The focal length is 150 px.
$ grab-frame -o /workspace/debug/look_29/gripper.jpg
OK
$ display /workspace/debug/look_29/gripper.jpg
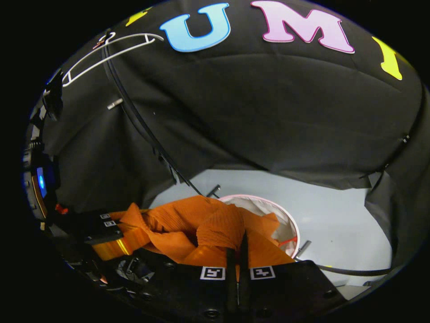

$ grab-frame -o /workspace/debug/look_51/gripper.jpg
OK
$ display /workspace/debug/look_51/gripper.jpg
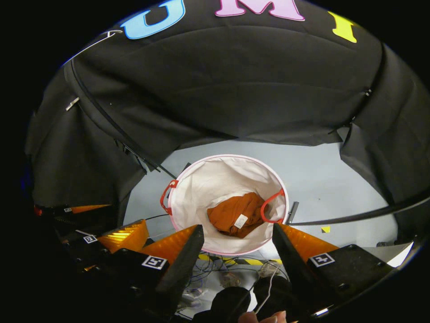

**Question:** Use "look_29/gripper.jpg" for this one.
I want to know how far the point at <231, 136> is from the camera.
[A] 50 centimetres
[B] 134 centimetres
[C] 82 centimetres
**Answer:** [C] 82 centimetres

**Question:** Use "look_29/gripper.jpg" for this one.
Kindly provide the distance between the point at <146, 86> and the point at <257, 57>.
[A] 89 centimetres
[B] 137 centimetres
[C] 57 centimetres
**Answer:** [C] 57 centimetres

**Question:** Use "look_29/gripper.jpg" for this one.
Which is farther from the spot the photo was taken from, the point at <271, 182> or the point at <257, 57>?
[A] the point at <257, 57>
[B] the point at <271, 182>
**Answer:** [B] the point at <271, 182>

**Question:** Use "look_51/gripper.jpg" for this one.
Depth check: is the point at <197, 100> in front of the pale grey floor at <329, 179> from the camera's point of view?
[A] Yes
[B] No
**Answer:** [A] Yes

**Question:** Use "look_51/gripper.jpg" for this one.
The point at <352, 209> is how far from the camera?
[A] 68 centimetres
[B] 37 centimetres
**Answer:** [A] 68 centimetres

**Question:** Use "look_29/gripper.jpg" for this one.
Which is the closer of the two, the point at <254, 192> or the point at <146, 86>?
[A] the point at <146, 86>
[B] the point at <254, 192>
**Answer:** [A] the point at <146, 86>

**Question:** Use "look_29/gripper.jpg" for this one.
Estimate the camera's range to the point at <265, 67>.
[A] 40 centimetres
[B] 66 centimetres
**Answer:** [A] 40 centimetres

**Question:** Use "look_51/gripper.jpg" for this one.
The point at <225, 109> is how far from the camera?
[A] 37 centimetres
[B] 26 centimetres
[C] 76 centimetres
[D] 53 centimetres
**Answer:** [C] 76 centimetres

